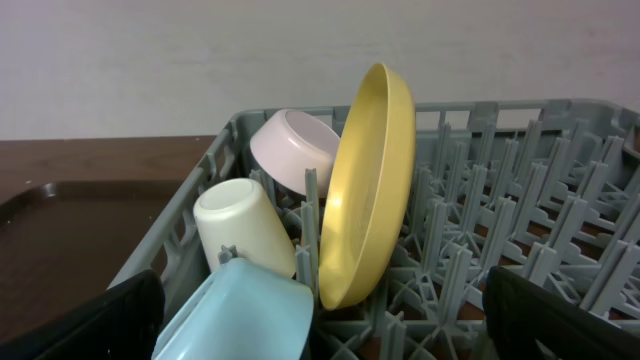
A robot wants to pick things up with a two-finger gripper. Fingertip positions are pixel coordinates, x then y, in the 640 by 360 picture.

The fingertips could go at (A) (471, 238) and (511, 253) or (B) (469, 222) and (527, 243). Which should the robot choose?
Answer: B

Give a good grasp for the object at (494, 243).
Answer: [[466, 220], [533, 242]]

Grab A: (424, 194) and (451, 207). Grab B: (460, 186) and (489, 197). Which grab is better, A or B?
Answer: B

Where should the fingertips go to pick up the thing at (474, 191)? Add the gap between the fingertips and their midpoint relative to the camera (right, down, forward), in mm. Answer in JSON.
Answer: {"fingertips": [[454, 191], [493, 199]], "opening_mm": 37, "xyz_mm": [162, 18, 334]}

